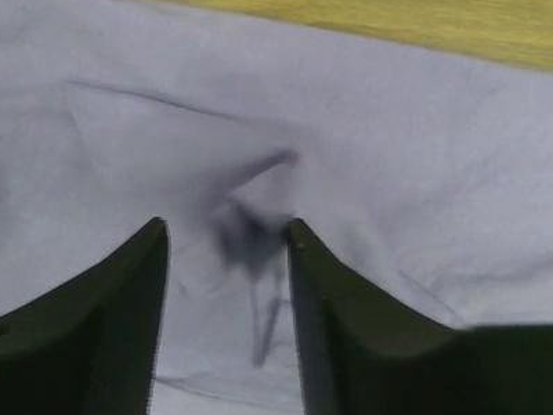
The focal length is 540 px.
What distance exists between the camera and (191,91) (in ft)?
0.650

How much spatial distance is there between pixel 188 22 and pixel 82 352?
5.93 inches

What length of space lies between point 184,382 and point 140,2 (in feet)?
0.488

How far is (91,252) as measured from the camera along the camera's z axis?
204mm

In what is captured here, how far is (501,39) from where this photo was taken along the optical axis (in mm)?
210

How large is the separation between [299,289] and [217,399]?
126mm

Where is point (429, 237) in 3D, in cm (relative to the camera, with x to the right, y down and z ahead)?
(6.2, 1.2, 22.4)

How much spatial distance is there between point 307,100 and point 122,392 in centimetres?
13.8

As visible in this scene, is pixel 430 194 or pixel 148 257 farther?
pixel 430 194

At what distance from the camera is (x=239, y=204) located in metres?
0.205

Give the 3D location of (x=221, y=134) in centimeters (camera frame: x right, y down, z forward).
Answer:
(-2.0, -2.7, 19.8)

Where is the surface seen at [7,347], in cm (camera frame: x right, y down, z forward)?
(-3.3, 1.7, 6.5)

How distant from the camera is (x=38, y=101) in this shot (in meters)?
0.194

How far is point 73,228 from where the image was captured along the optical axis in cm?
20.2

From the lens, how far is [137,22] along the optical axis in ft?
0.635

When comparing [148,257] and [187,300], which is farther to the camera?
[187,300]

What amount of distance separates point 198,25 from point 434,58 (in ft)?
0.300

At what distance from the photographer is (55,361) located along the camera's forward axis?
64 mm

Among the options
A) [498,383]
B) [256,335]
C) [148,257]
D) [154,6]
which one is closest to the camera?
[498,383]

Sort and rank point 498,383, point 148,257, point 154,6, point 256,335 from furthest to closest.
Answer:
point 256,335 → point 154,6 → point 148,257 → point 498,383

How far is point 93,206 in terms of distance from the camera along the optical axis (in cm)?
20.2

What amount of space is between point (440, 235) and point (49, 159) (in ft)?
0.513

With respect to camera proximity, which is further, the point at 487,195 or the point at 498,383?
the point at 487,195
